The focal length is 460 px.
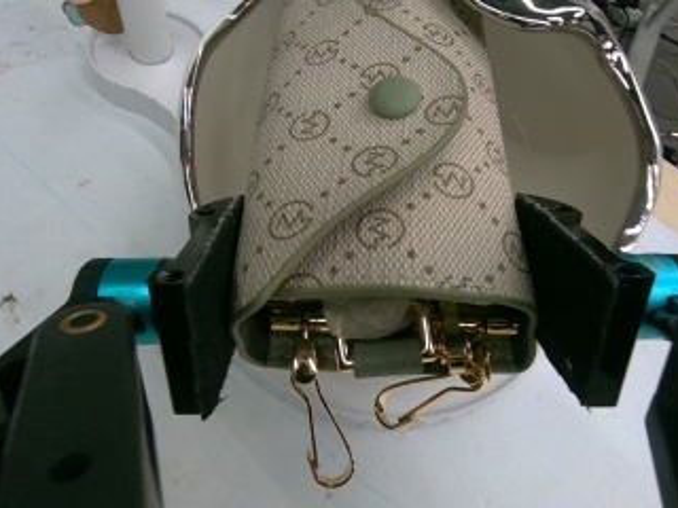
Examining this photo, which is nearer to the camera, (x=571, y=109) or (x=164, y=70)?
(x=571, y=109)

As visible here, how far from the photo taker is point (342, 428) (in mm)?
172

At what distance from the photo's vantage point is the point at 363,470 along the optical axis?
16.7 cm

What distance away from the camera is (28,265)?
181 millimetres

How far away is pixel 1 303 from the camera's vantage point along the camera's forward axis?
0.173 m

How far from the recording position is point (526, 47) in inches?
4.27

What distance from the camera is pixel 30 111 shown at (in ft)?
0.704

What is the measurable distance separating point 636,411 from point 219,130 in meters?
0.201

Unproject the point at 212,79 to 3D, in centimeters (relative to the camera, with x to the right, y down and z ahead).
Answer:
(-3.7, -5.1, 13.4)

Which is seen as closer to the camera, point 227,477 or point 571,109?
point 571,109

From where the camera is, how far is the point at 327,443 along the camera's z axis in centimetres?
16.9

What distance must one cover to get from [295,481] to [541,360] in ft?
0.373

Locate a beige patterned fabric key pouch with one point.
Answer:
(371,159)

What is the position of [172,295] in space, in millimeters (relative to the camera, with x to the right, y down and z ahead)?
(-26, 7, 73)

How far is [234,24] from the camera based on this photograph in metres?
0.135

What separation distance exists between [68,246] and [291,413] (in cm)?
11.3

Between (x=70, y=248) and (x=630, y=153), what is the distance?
0.644 ft

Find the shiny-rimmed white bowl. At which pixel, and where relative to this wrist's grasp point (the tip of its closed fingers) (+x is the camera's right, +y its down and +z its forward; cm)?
(573,128), offset (5.3, -4.0, 1.0)

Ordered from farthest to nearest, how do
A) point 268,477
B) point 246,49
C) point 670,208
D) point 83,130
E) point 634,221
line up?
point 670,208
point 83,130
point 268,477
point 246,49
point 634,221
